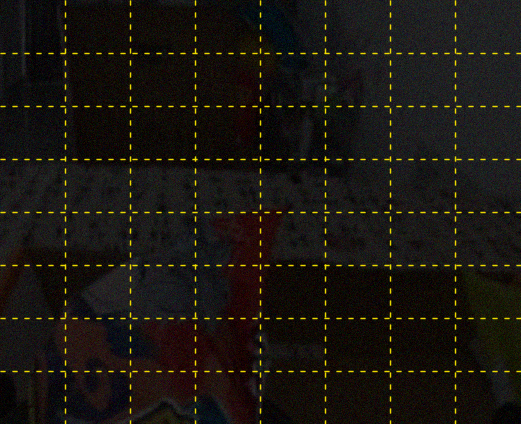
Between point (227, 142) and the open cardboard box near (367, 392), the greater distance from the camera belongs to point (227, 142).
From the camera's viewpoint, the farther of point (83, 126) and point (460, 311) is point (83, 126).
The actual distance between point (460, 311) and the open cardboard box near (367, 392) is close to 0.089 metres.
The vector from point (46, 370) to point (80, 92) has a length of 0.982 metres.
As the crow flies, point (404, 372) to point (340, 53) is 2.064 metres.
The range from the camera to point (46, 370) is 0.115 metres.
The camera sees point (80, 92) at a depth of 1.003 metres.
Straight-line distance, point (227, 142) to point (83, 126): 0.322 metres.
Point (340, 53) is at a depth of 2.214 metres.
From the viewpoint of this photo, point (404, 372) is 0.327 metres away.
